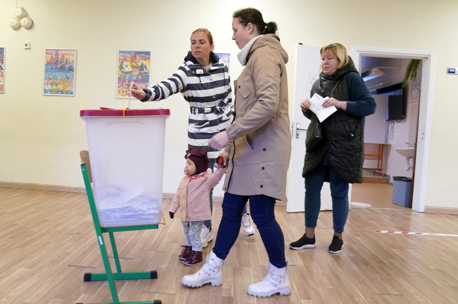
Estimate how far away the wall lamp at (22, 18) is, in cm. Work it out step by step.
Edge pixels: (9, 21), (33, 21)
Actual span ≈ 29.5 cm
Apparent span = 33 - 9 = 24 px
Focal length ≈ 380 px
Depth = focal length · actual span / apparent span = 380 · 29.5 / 24 = 467.1 cm
